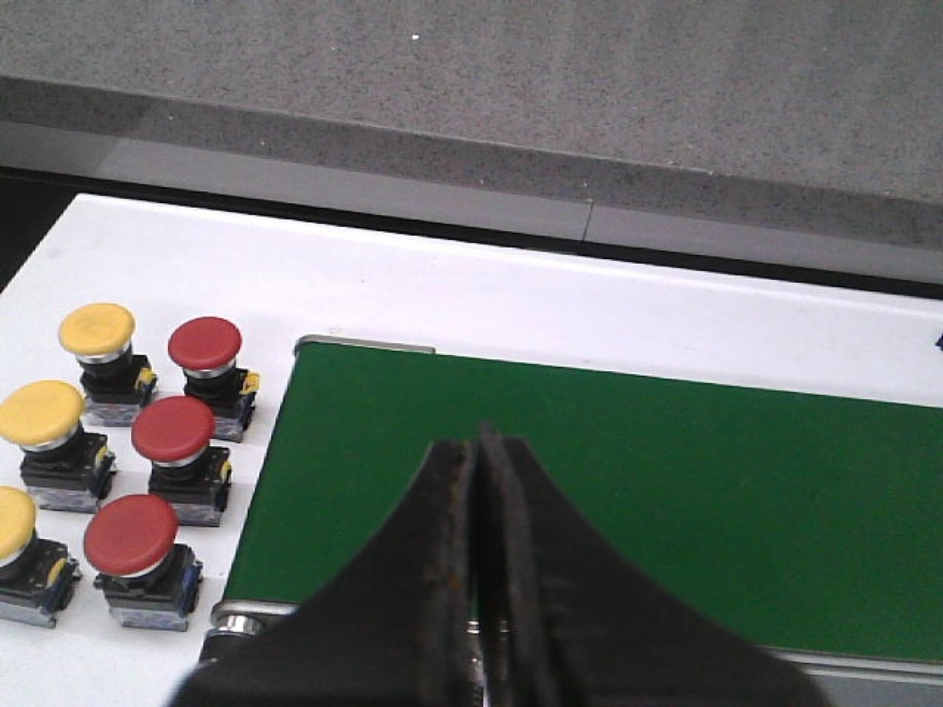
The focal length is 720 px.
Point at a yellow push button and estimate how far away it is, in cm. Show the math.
Location: (18, 508)
Opposite edges: (18, 489), (18, 550)
Apparent span = 550 − 489 = 61 px
Real span ≈ 2.8 cm
Depth = focal length × real span ÷ apparent span = 720 × 2.8 ÷ 61 = 33.0 cm
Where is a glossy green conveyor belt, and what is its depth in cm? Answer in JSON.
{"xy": [784, 511], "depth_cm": 36.4}
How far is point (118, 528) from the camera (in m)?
0.322
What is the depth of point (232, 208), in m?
0.602
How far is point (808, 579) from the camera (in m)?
0.339
